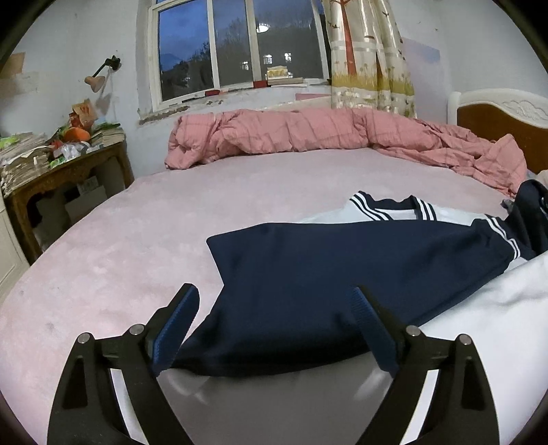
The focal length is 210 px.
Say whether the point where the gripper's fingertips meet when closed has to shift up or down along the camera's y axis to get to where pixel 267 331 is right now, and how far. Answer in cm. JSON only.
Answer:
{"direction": "down", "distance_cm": 4.1}

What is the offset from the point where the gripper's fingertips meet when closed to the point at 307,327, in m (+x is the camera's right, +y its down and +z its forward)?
(0.026, 0.038, 0.011)

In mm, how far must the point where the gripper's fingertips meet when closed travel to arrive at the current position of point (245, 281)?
76

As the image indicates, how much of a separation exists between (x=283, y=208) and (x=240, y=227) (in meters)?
0.09

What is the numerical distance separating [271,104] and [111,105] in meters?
1.14

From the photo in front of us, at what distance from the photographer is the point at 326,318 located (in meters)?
0.15

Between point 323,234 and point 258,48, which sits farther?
point 258,48

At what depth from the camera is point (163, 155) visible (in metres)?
1.17

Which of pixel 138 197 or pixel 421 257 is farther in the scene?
pixel 138 197

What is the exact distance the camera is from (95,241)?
330 millimetres

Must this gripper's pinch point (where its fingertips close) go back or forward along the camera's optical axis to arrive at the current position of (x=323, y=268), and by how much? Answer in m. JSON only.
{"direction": "forward", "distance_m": 0.074}

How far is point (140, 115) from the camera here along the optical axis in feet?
3.43

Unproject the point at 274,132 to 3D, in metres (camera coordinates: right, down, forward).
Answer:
(0.011, -0.410, 0.830)

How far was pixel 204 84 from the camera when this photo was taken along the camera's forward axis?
1.10 m

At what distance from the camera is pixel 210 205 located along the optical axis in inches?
16.95

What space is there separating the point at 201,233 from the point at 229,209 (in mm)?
91

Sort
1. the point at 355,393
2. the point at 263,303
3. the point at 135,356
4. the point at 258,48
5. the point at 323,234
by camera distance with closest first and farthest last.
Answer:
1. the point at 135,356
2. the point at 355,393
3. the point at 263,303
4. the point at 323,234
5. the point at 258,48

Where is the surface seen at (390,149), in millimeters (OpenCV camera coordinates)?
(513, -342, 760)

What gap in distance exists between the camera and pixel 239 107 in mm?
1059

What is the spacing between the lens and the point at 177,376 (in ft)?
0.39

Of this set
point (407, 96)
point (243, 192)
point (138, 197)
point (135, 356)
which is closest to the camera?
point (135, 356)

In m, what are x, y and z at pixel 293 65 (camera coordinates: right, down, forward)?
(0.135, -1.051, 1.047)

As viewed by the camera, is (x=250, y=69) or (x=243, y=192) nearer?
(x=243, y=192)

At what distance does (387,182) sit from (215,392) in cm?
54.6

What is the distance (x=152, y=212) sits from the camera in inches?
16.95

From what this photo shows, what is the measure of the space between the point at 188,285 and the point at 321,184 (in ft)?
1.43

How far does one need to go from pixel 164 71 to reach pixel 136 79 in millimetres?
230
